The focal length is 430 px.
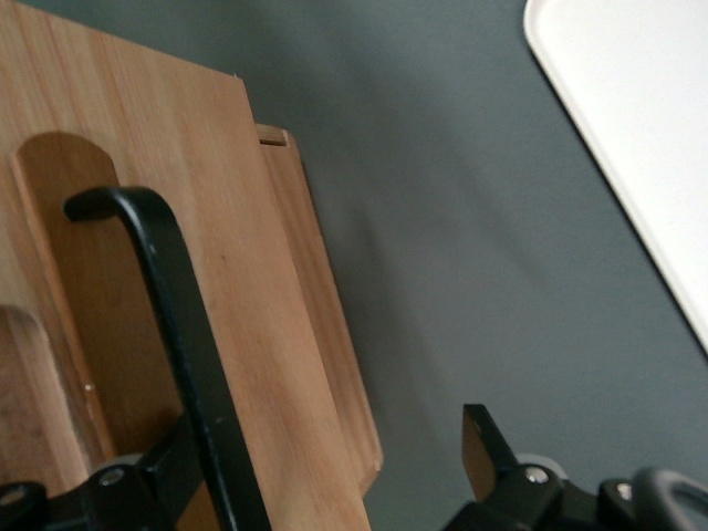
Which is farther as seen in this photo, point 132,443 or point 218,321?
point 218,321

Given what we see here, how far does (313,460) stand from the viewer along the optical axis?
202 mm

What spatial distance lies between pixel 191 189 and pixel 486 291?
0.260m

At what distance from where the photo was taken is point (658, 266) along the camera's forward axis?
30.1 cm

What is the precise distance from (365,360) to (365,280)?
8.1 centimetres

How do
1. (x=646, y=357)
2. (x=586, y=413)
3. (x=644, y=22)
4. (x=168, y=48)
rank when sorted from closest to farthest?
(x=644, y=22), (x=646, y=357), (x=586, y=413), (x=168, y=48)

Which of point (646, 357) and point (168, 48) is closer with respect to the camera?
point (646, 357)

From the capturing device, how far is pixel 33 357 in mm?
132

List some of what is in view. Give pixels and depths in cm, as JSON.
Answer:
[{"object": "handle", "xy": [167, 300], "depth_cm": 10.7}]

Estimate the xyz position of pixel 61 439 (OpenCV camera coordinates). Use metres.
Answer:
(-0.096, 0.056, 0.136)

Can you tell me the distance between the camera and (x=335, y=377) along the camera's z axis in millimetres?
383

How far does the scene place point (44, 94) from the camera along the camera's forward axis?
133mm

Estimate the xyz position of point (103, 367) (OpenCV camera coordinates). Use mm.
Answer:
(-79, 31, 130)

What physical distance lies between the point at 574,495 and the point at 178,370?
99mm

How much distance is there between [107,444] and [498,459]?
0.365ft

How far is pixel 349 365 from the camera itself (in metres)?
0.410

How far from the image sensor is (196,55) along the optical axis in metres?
0.444

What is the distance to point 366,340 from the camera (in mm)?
418
